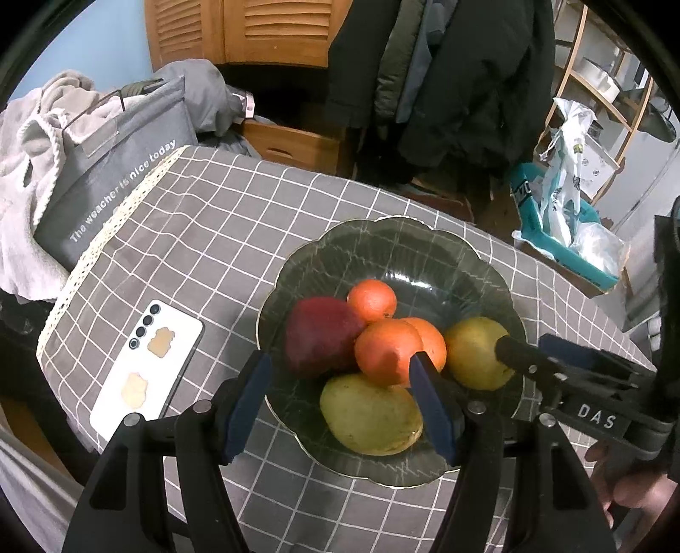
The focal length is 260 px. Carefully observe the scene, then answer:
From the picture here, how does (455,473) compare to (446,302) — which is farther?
(446,302)

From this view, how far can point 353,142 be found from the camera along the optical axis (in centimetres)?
68.3

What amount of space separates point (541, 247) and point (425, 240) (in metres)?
0.346

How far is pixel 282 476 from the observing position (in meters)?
0.171

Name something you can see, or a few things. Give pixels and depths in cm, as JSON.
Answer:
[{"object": "phone", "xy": [146, 365], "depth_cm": 19.0}]

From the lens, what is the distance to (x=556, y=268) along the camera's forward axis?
0.421 meters

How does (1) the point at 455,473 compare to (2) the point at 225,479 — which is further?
(1) the point at 455,473

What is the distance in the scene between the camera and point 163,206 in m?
0.282

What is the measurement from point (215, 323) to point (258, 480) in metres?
0.155

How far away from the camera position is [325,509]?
0.159 meters

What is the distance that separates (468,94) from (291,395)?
510mm

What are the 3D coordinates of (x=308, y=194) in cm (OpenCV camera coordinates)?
(-3.7, -11.5, 30.6)

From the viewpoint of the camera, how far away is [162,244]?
10.31 inches

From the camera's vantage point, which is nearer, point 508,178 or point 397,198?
point 397,198

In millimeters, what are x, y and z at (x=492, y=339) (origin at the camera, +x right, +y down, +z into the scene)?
(126, 42, 184)

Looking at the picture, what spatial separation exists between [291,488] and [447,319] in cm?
22.4

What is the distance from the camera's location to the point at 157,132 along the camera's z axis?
27.8 cm

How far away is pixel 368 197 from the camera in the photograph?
31.0 centimetres
